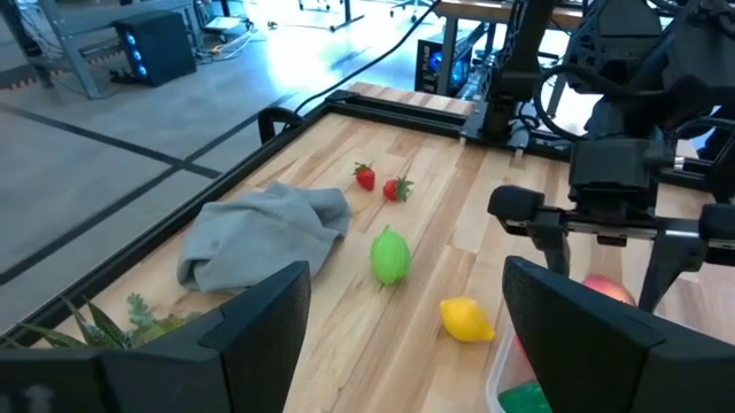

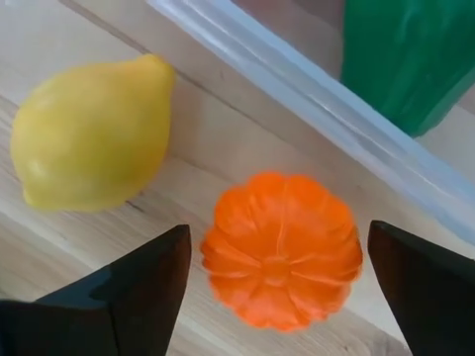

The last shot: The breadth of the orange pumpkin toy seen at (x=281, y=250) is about 47 millimetres.
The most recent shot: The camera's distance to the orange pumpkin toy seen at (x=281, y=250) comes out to 93 millimetres.
